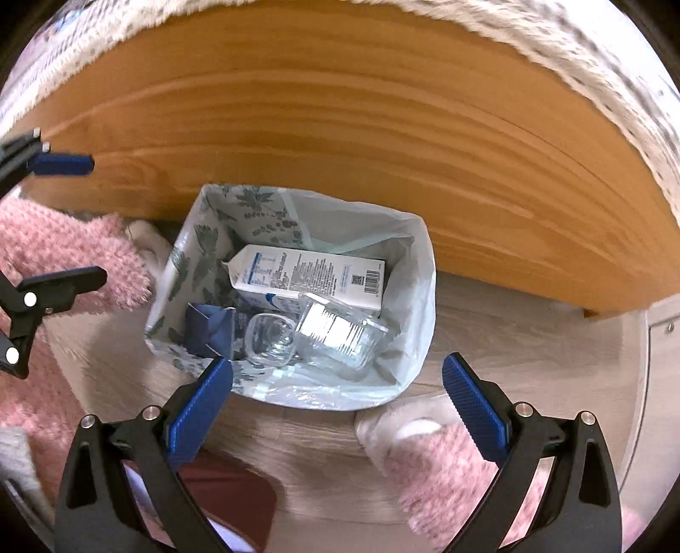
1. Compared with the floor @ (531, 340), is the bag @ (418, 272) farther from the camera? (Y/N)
N
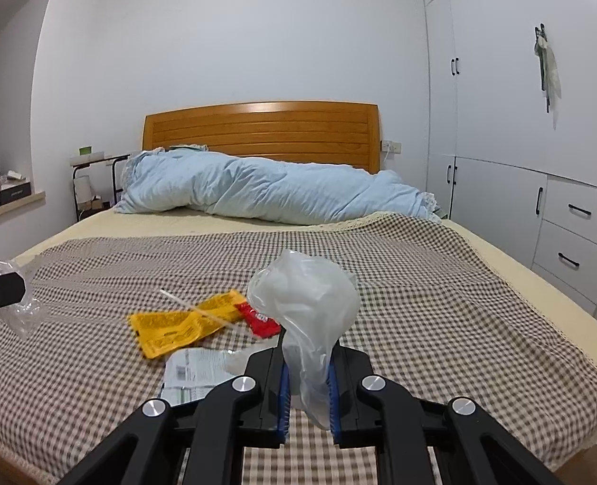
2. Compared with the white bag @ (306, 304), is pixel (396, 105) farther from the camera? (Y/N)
Y
